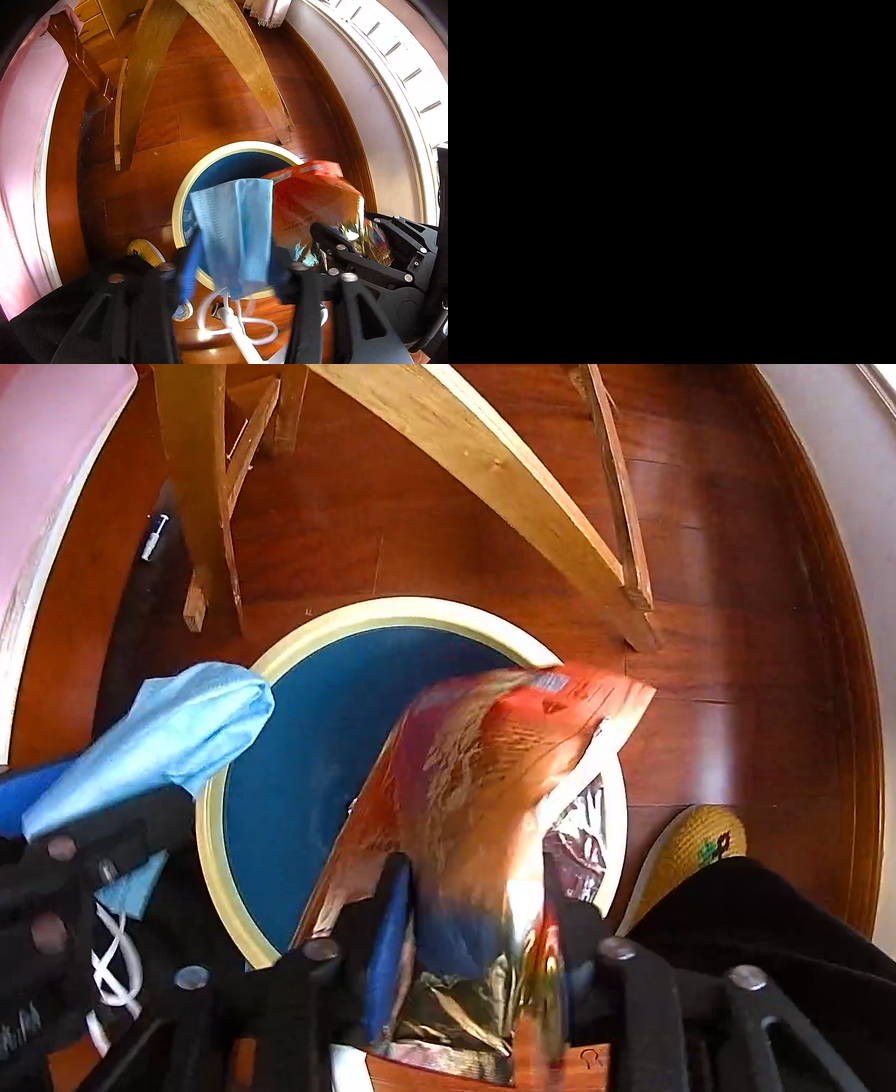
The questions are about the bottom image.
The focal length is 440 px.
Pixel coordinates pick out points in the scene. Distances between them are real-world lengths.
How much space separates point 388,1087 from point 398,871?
523 millimetres

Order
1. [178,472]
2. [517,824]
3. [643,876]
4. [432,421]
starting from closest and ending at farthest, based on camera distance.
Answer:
[517,824] < [432,421] < [178,472] < [643,876]

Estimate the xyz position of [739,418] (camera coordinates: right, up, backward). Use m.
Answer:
(0.502, 0.558, -0.511)

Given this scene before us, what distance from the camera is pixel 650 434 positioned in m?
0.523

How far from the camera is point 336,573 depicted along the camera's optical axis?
0.530 metres

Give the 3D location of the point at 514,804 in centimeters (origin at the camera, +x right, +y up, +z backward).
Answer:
(1.5, -1.7, -10.0)

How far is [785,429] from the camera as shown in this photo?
0.432 meters

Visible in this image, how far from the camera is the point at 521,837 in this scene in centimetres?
9.6

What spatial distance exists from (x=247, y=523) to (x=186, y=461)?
1.385ft

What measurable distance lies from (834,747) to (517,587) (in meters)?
0.464

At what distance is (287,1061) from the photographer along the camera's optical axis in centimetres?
4.7

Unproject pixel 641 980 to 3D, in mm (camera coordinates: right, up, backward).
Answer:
(33, -44, -63)

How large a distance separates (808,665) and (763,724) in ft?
0.389

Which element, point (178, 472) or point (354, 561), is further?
point (354, 561)

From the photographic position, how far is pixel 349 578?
0.526 m

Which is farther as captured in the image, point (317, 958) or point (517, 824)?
point (517, 824)

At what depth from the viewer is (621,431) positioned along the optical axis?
530mm

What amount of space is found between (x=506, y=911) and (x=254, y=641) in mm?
535

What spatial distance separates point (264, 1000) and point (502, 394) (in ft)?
2.536

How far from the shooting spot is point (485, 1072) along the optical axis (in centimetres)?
8.2

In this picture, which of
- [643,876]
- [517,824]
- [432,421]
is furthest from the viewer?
[643,876]

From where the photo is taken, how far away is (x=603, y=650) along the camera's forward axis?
1.558 ft

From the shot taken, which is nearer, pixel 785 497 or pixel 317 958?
pixel 317 958
